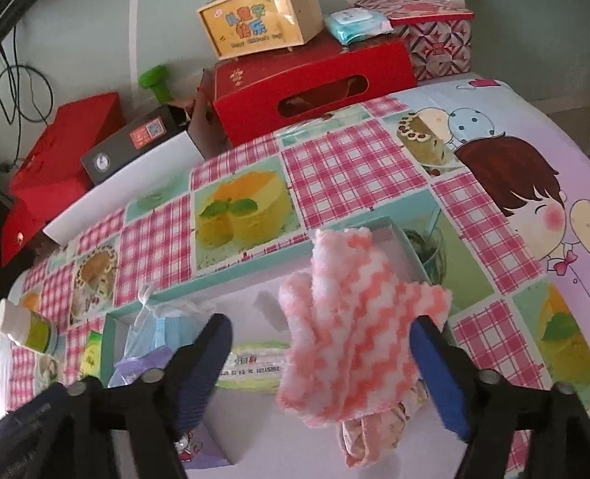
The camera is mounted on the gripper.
Query: The point at (210,200) closer than 50 centimeters to the lens? Answer yes or no.
Result: Yes
Query: The handled box at (262,19) — depth?
Result: Approx. 39.2 centimeters
Query: Determine the distance from the point at (119,343) to the point at (134,47).
Result: Approx. 62.2 centimeters
Query: What's the z-distance of the point at (300,343) from the camera?
Result: Approx. 12.9 centimeters
